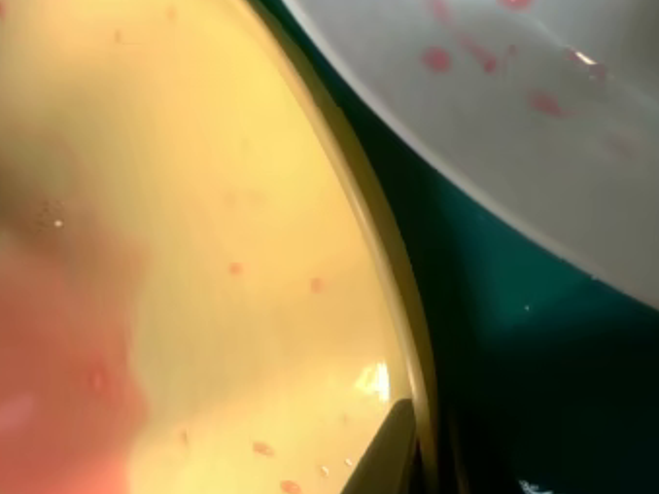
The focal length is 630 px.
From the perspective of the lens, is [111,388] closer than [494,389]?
No

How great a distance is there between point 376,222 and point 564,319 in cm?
3.1

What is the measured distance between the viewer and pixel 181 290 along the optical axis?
0.121 m

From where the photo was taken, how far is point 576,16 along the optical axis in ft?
0.242

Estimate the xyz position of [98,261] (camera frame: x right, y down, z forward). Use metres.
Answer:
(-0.044, 0.003, 0.131)

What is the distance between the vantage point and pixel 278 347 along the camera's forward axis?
11.2 cm

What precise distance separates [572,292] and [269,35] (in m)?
0.060

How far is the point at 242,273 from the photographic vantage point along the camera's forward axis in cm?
11.3

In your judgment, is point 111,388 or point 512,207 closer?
point 512,207

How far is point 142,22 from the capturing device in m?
0.113

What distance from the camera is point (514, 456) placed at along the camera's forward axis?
0.097 m

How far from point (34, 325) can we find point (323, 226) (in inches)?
3.06

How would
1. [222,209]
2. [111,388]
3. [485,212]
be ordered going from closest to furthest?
[485,212]
[222,209]
[111,388]

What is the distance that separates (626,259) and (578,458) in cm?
4.0

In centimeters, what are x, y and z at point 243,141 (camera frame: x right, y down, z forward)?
(-1.4, -1.8, 10.7)

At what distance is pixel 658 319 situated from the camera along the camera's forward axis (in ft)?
0.264

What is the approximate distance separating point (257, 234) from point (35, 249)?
0.184 ft

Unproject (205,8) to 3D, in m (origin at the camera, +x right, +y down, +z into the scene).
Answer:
(-0.020, -0.039, 0.105)

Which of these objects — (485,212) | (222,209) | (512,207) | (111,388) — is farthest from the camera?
(111,388)

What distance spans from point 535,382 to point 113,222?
8.2cm

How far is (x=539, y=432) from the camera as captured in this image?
0.093 meters

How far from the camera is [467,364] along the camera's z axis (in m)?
0.097
